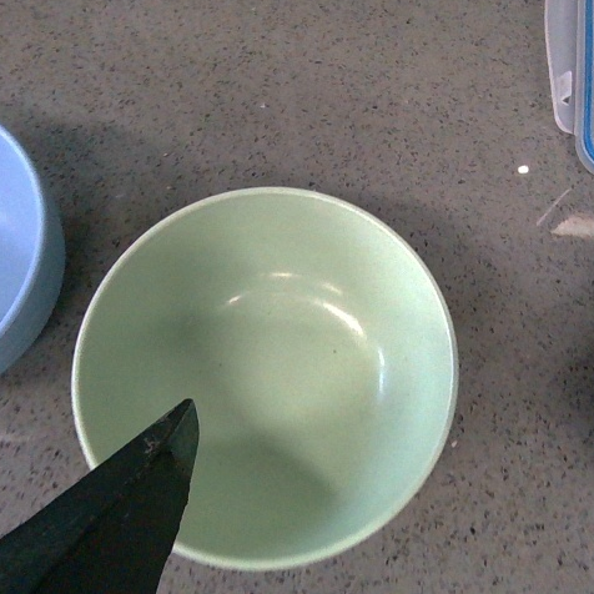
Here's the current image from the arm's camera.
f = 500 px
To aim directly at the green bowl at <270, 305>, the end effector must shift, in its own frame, down.
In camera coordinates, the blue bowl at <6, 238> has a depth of 23.7 cm.
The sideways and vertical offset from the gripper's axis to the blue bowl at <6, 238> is 17.4 cm to the left and 2.3 cm down.
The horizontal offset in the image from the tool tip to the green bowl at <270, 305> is 4.6 cm to the left.
